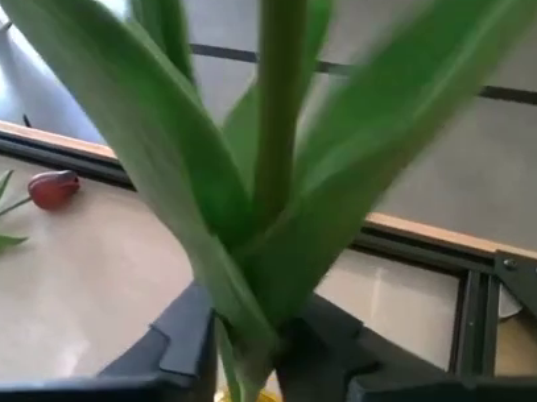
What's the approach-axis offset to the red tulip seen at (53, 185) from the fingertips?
276 mm.
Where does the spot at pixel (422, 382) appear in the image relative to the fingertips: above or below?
Below.
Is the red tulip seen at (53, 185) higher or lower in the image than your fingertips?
Higher.
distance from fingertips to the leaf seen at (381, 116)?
54 mm.
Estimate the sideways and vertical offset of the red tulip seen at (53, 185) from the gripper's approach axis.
Left by 154 mm, down by 53 mm.
